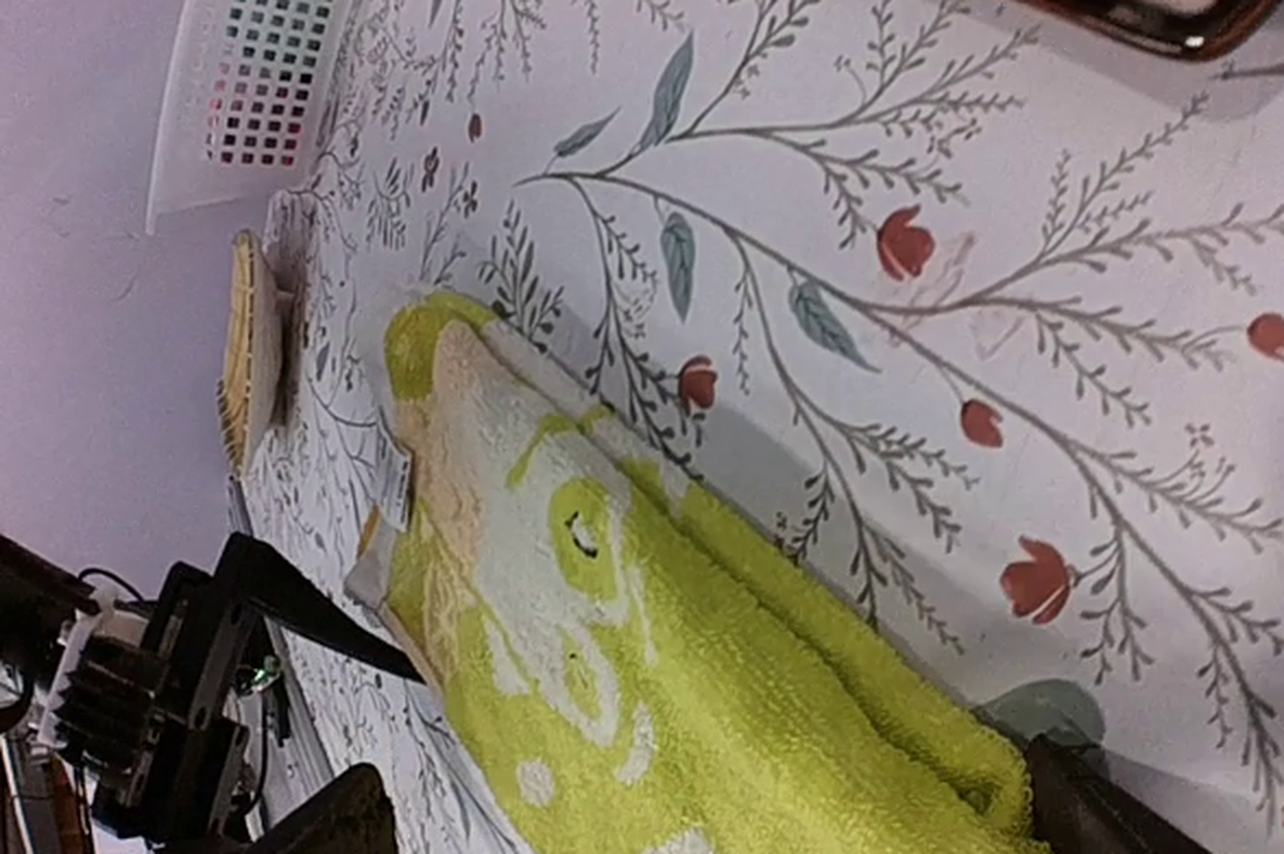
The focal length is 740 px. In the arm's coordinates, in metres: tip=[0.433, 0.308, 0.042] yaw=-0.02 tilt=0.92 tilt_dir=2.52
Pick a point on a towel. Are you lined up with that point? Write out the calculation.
Towel: pixel (733, 781)
Going straight down, the gripper lands at: (770, 781)
Gap right in the image ≈ -0.014 m
Gap up in the image ≈ -0.006 m
Image right, in the arm's axes = (cos(yaw), sin(yaw)) = (cos(-0.02), sin(-0.02)) = (1.000, -0.020)
Image up, in the arm's axes = (-sin(yaw), cos(yaw)) = (0.020, 1.000)
Move = gap right × image right + gap up × image up = -0.014 × (1.000, -0.020) + (-0.006) × (0.020, 1.000) = (-0.014, -0.006) m
Goal = tip + move = (0.433, 0.308) + (-0.014, -0.006) = (0.419, 0.302) m
Length of the move = √((-0.014)² + (-0.006)²) = 0.015 m
Lined up (within 0.02 m)? 0.015 < 0.02, so yes
